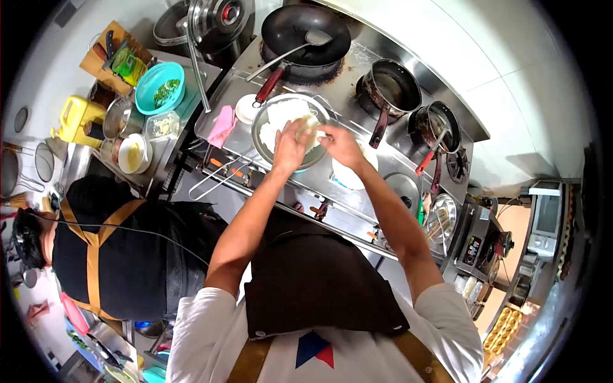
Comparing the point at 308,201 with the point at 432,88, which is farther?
the point at 308,201

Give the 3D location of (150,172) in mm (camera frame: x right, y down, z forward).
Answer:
(-576, -80, 603)

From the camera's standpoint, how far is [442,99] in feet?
2.380

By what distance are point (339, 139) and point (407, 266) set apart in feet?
1.024

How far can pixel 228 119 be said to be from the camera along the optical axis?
0.632 meters

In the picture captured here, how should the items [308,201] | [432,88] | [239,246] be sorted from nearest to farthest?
[239,246]
[432,88]
[308,201]

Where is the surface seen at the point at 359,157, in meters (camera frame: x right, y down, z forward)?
(0.134, -0.078, 0.409)

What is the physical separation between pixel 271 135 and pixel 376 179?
36.6 cm

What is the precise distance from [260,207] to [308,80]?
0.527 m

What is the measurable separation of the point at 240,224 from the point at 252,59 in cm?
63.0

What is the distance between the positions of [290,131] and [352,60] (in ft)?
1.794

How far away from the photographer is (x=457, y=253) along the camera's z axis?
78.3 centimetres

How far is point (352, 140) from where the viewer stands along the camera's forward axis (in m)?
0.420

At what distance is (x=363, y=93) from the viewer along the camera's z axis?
64.5cm

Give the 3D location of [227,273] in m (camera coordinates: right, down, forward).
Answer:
(-0.131, 0.148, 0.325)

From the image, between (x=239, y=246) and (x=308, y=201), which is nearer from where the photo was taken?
(x=239, y=246)

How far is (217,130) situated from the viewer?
641 mm

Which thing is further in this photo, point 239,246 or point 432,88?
point 432,88

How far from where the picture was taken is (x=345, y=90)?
68.5cm

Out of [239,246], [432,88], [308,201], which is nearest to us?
[239,246]

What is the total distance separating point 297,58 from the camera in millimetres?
656

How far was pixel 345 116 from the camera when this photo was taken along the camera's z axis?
70.8 centimetres

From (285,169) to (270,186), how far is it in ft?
0.165
